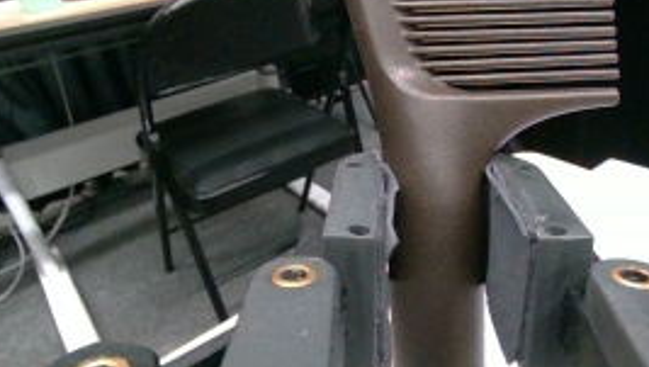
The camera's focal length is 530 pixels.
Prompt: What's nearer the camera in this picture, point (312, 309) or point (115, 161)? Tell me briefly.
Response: Closer: point (312, 309)

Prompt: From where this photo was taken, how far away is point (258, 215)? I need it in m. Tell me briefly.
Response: 1.7 meters, roughly.

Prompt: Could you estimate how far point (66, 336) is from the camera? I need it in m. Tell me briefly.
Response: 1.3 meters or so.

